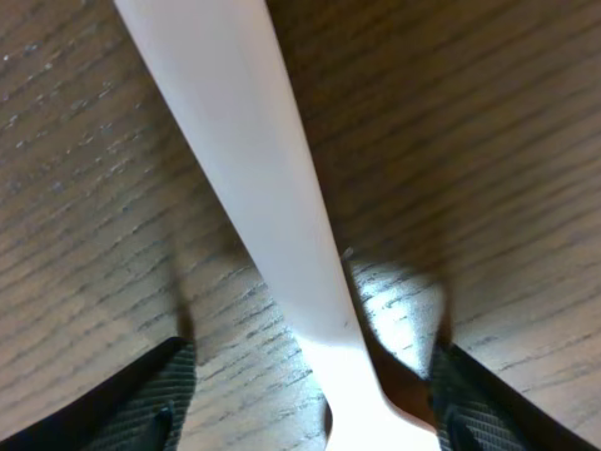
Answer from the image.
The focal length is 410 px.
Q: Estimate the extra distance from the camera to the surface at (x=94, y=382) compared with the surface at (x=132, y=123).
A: approx. 2.9 cm
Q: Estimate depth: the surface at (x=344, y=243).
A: approx. 8.5 cm
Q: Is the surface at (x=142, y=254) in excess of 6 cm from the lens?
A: yes
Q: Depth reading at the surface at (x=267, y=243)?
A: approx. 7.9 cm
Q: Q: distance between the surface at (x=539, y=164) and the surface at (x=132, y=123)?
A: approx. 7.8 cm
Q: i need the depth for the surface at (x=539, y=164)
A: approx. 7.5 cm
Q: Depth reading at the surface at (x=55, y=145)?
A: approx. 8.1 cm
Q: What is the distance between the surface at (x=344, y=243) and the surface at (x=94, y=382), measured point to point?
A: approx. 7.6 cm
